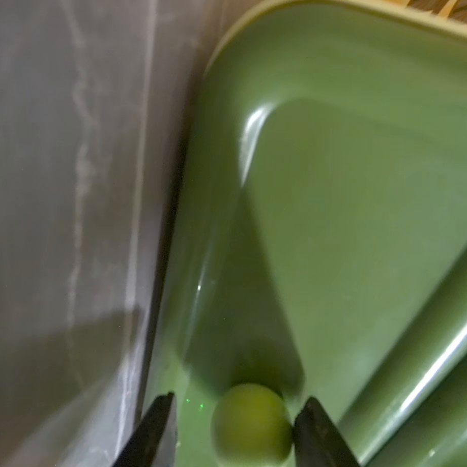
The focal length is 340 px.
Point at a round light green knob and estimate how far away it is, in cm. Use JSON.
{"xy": [252, 428], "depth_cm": 8.5}
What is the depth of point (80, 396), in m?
0.076
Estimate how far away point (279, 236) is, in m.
0.072
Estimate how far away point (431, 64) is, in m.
0.052
